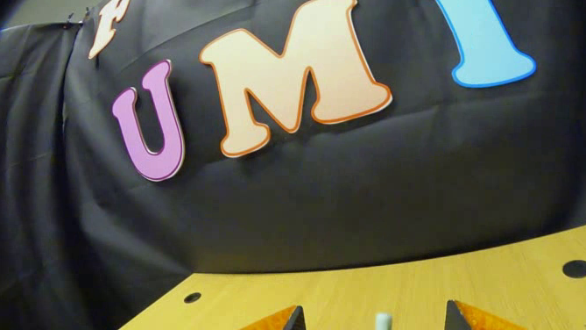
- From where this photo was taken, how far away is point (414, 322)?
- Maybe 31 centimeters.
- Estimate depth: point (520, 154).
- Its depth is about 38 centimeters.
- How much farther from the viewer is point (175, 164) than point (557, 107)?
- Approximately 29 centimeters.
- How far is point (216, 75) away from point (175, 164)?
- 24 centimeters
